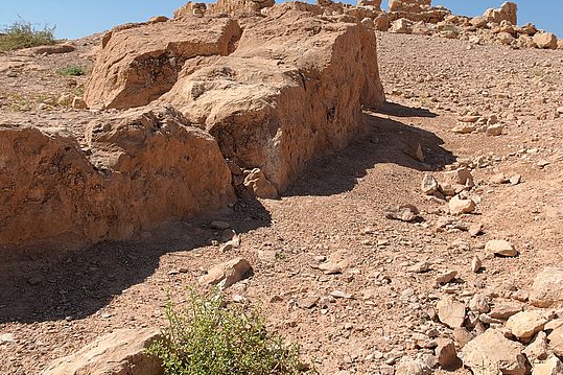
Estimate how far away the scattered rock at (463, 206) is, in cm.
552.0
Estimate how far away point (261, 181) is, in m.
5.31
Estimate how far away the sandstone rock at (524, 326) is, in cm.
337.3
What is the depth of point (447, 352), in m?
3.14
